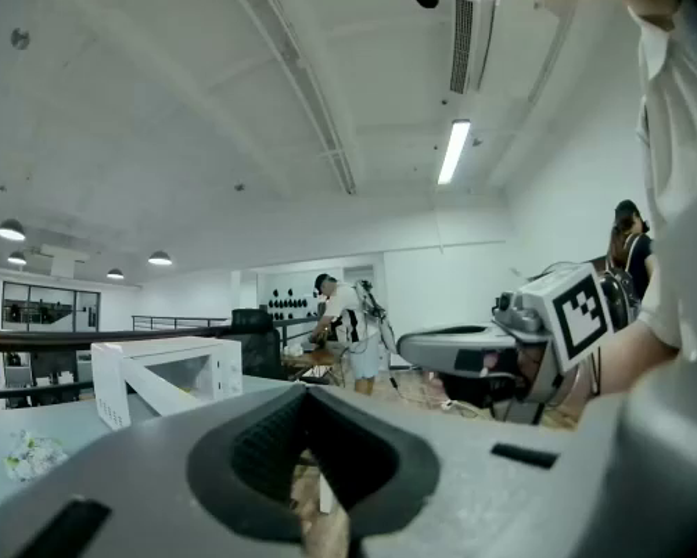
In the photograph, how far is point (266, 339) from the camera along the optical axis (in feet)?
4.588

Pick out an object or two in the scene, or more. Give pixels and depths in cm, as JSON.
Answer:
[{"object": "microwave", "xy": [168, 373], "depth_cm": 58.9}]

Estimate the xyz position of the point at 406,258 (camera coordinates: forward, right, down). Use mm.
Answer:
(3895, 1087, -385)

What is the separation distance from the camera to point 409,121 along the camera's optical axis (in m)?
2.385

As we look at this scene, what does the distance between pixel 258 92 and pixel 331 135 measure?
3.419 ft

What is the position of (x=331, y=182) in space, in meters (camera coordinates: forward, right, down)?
(3.820, -0.281, -1.876)

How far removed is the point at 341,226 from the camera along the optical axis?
3.981m

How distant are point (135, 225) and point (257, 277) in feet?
10.849

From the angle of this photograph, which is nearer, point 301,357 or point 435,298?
point 301,357

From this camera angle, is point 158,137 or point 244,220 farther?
point 244,220

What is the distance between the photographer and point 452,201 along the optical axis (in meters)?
3.792

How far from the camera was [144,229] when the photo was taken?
3.499m

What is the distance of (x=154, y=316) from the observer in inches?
161.41

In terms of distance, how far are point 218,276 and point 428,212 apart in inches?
188.08

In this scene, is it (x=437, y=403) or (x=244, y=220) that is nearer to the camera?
(x=437, y=403)

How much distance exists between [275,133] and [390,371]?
408.6cm

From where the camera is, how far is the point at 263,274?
494.7 cm

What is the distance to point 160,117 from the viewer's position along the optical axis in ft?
5.094
